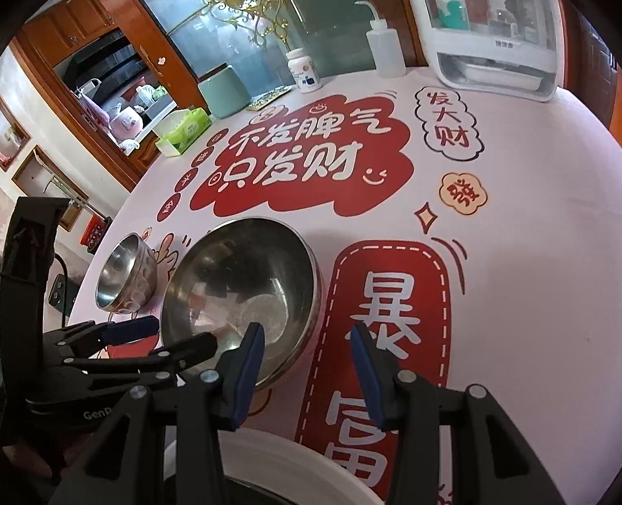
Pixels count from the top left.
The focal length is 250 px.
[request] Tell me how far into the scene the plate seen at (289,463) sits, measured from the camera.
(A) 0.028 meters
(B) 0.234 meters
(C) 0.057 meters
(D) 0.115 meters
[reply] D
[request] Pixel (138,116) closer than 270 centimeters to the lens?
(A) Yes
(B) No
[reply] A
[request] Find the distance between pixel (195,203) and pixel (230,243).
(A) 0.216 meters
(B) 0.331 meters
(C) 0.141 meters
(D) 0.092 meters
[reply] A
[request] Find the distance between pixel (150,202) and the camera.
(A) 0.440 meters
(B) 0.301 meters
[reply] A
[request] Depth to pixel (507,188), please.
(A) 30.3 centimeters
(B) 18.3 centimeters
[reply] B
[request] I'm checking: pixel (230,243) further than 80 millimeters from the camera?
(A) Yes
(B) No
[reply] A
